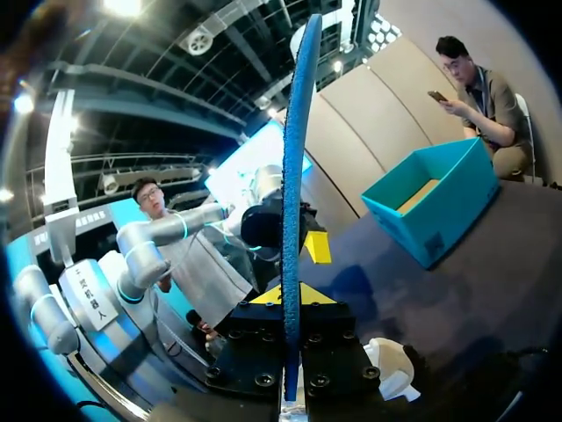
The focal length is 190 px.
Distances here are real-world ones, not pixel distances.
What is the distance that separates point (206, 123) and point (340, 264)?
5692 mm

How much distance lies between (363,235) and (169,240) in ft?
2.34

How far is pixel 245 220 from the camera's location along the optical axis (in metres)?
0.28

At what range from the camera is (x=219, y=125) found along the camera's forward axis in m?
5.08

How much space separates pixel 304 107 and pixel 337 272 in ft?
1.96

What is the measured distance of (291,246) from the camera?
0.232 feet

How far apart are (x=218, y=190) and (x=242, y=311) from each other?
6.642 feet

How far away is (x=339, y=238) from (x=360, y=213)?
3.995ft

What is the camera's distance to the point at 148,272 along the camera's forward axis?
38.1cm

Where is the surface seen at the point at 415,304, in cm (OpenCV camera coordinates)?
(22.4, 16.2, 25.6)

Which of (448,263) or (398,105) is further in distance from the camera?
(398,105)

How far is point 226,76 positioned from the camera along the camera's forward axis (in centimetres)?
377.6

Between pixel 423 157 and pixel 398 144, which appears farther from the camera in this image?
pixel 398 144

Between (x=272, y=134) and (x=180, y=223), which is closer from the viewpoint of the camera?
(x=180, y=223)

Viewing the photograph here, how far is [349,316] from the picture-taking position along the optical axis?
0.07 metres

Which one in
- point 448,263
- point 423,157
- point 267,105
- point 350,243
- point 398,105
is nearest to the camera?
point 448,263

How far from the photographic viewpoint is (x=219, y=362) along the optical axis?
48mm

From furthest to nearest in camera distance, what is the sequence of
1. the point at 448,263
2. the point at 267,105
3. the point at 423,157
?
the point at 267,105
the point at 423,157
the point at 448,263

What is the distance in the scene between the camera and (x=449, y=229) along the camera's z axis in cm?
27.5

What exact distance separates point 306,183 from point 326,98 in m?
1.08

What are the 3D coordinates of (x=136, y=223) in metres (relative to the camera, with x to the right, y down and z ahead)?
(-0.492, 0.023, 0.425)

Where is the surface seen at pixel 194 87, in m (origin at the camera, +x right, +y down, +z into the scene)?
(-2.558, -3.322, 3.407)

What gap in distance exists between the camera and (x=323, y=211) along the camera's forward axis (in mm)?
2023
